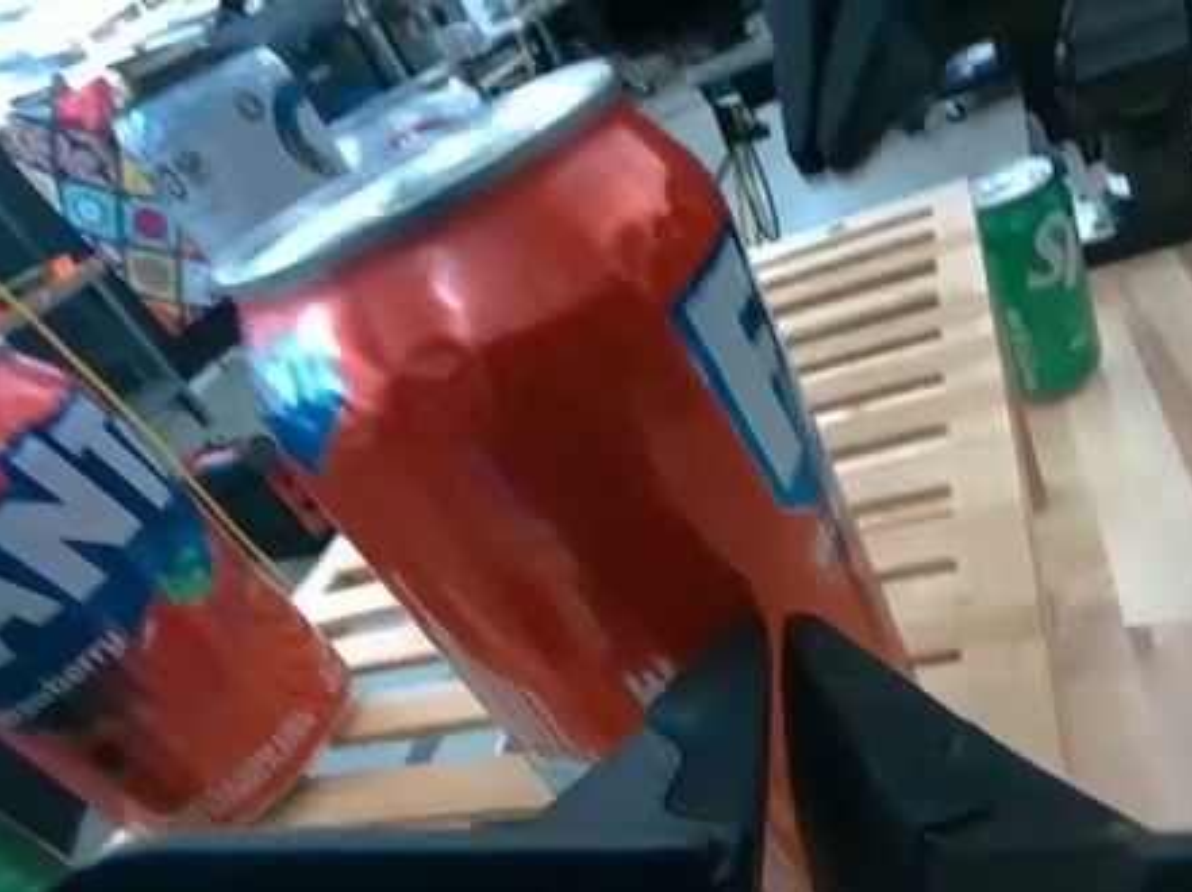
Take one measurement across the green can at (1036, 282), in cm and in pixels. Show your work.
True span ~ 12.9 cm
Opposite edges: (1013, 163), (1059, 393)
Span in pixels = sqrt((1059 - 1013)**2 + (393 - 163)**2) = 235 px
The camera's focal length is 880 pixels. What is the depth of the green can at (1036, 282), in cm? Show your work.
Depth = focal length * true span / span in pixels = 880 * 12.9 / 235 = 48.3 cm
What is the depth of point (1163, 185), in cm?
56.3
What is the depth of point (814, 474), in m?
0.12
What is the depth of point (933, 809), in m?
0.06
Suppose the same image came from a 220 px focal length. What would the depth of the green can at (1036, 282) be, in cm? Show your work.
Depth = focal length * true span / span in pixels = 220 * 12.9 / 235 = 12.1 cm
